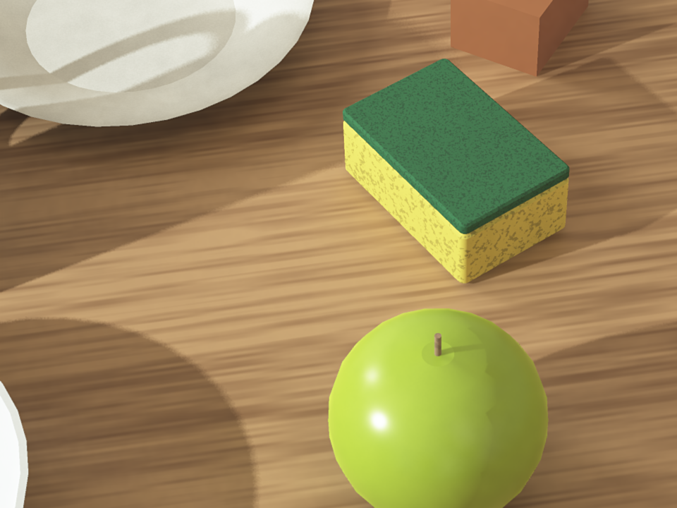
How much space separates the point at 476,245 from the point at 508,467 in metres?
0.133

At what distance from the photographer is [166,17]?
899 millimetres

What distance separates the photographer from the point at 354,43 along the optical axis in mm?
887

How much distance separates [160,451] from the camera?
0.730 meters

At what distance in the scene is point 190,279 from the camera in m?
0.790

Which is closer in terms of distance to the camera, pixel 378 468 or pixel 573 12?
pixel 378 468

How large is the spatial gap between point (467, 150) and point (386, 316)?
79 millimetres

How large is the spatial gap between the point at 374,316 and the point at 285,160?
0.102 m

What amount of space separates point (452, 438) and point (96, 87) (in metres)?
0.304

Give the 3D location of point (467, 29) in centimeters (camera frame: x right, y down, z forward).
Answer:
(6.1, -10.6, 86.9)

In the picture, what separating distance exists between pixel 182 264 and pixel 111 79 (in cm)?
12.2

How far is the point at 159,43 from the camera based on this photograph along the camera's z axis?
34.92 inches

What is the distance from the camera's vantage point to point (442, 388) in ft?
2.139

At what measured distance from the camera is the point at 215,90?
84.5cm

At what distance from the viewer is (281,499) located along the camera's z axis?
0.712 m

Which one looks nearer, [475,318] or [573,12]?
[475,318]

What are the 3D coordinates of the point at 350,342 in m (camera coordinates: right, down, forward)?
(0.005, 0.037, 0.763)

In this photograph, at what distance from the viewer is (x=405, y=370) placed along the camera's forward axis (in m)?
0.658

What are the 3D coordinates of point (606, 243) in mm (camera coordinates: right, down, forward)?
(116, -4, 794)

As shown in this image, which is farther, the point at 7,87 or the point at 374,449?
the point at 7,87

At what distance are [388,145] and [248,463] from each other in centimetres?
15.4
